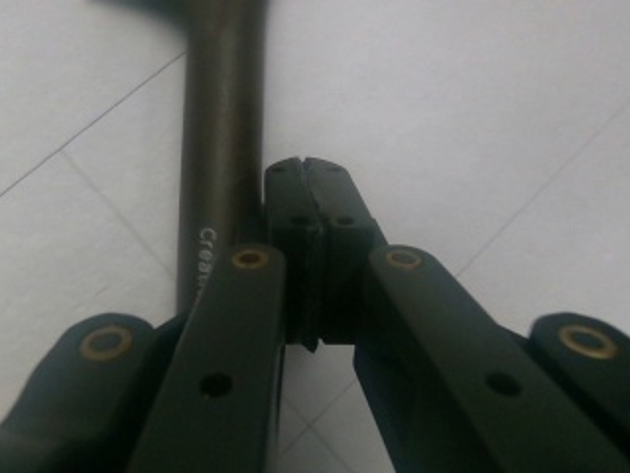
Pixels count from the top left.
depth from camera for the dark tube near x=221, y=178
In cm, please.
8.8 centimetres
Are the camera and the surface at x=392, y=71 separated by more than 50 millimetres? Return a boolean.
true
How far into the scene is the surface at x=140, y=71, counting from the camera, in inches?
4.0 inches
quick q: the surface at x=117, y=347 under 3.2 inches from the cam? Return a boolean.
true
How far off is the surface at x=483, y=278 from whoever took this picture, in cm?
12.2 centimetres
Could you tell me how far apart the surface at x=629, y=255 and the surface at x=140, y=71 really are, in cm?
14.6 centimetres
